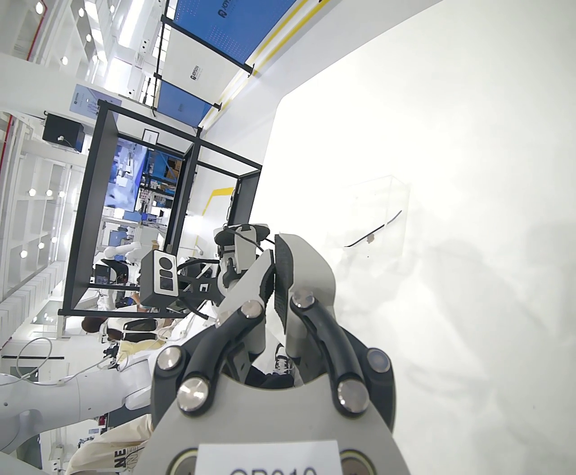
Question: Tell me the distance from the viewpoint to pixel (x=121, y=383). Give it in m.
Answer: The depth is 0.419 meters.

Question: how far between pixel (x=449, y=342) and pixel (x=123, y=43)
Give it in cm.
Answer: Just about 585.6 centimeters.

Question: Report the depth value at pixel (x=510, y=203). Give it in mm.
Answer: Looks like 195 millimeters.

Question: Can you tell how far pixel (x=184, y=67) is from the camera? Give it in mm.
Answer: I'd say 3227 millimeters.

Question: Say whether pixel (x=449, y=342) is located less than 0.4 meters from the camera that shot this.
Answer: yes

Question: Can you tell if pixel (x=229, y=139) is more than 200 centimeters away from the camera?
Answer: yes

